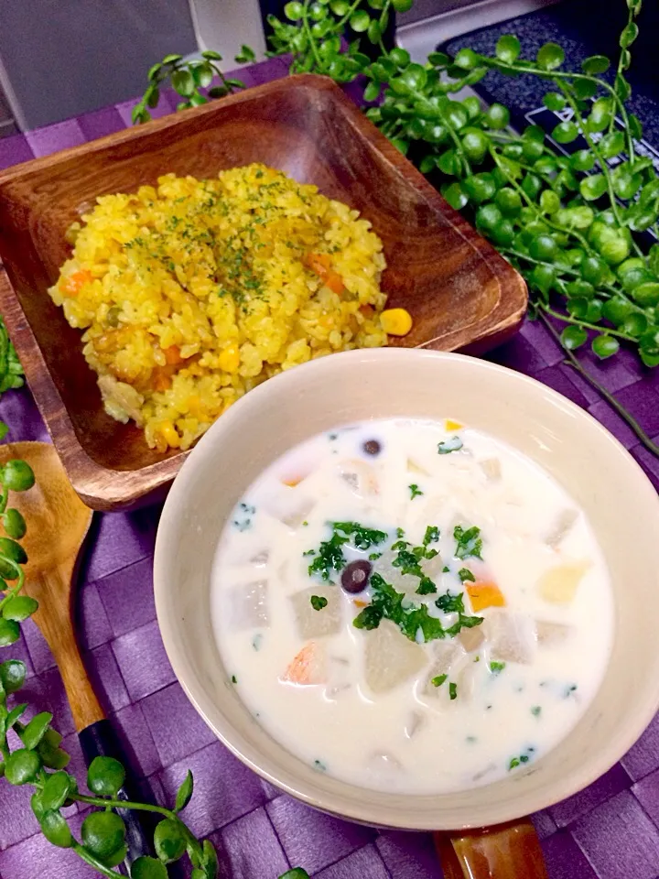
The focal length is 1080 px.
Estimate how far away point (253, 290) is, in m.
0.369
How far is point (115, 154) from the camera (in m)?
0.395
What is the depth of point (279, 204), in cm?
38.5
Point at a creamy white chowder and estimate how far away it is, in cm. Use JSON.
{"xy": [413, 606], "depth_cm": 29.4}
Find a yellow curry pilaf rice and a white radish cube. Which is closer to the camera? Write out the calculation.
Yellow curry pilaf rice: pixel (214, 293), depth ≈ 36.7 cm
White radish cube: pixel (390, 657), depth ≈ 28.4 cm
Depths: 28.4 < 36.7
Answer: white radish cube
